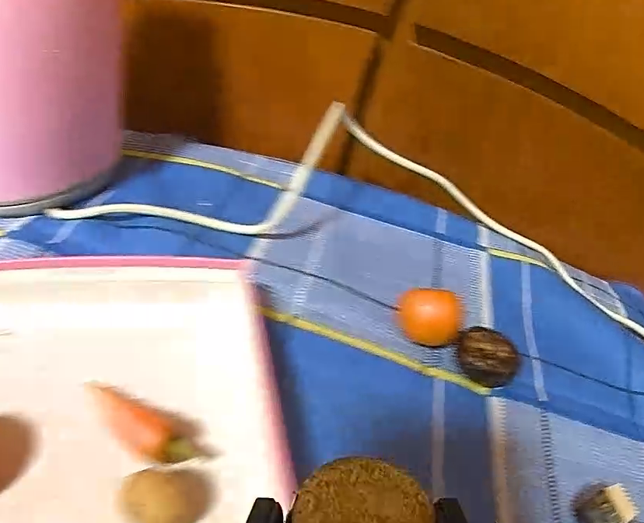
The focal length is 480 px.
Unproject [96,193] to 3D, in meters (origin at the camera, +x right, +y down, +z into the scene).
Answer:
(-0.175, -0.062, 0.347)

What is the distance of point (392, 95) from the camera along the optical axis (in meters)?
0.43

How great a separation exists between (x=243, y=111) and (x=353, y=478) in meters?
0.42

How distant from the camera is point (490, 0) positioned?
0.36 m

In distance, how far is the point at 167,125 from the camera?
1.538 feet

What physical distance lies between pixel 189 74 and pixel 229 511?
40.6cm

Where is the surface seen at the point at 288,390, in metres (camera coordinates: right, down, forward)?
(-0.018, 0.066, 0.240)

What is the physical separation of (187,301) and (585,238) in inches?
16.16

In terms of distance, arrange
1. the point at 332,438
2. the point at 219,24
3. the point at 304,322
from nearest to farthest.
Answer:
the point at 332,438 → the point at 304,322 → the point at 219,24

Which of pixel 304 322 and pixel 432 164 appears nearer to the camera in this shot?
pixel 304 322

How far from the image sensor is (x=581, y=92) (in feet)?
1.26

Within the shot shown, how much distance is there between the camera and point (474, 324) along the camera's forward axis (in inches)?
13.04

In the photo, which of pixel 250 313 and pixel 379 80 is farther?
pixel 379 80

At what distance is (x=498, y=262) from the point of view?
39.5 centimetres

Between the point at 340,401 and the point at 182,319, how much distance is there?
97 mm

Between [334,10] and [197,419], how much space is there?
365mm

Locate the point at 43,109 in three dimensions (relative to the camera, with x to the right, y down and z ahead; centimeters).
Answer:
(-18.8, -11.6, 27.9)

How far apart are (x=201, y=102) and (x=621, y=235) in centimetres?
45.3

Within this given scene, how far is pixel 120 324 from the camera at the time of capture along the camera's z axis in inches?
9.57

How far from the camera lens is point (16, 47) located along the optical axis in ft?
0.81

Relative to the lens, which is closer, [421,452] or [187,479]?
[187,479]

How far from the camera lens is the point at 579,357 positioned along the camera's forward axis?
33.1 cm

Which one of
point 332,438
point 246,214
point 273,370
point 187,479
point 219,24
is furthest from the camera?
point 219,24
